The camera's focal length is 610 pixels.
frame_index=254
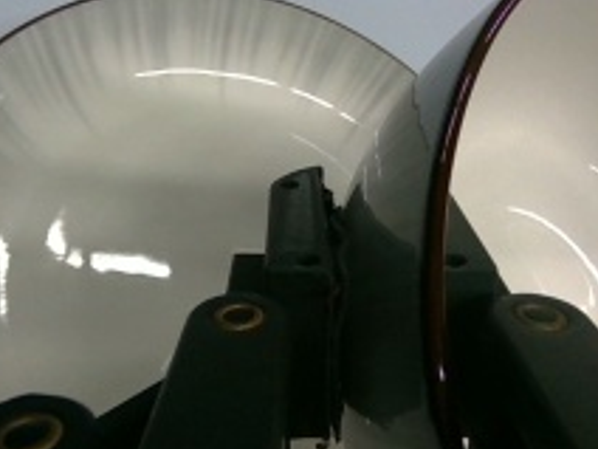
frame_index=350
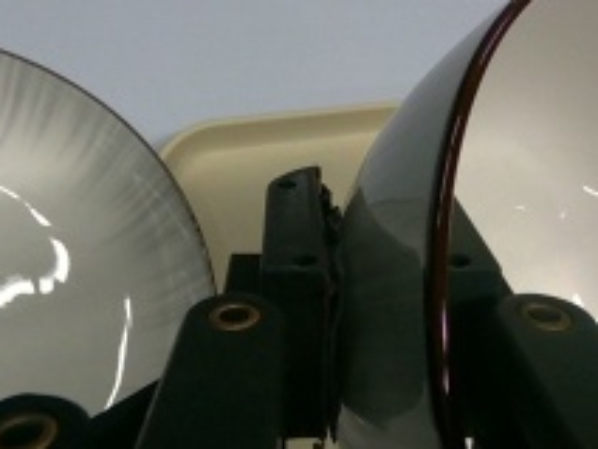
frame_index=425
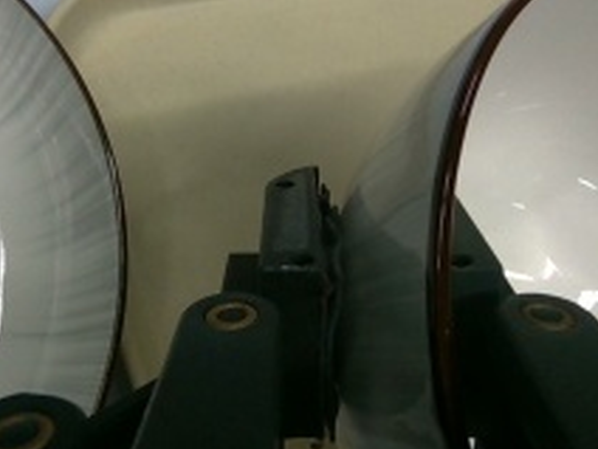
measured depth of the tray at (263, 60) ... 18 cm
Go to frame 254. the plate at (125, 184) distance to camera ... 18 cm
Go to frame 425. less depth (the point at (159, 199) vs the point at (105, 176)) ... the point at (105, 176)
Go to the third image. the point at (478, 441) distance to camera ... 7 cm
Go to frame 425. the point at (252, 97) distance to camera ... 18 cm
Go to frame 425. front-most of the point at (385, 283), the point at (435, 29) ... the point at (385, 283)
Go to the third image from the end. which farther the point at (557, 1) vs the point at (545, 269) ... the point at (545, 269)
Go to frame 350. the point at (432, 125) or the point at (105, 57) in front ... the point at (432, 125)
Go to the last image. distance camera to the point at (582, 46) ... 14 cm
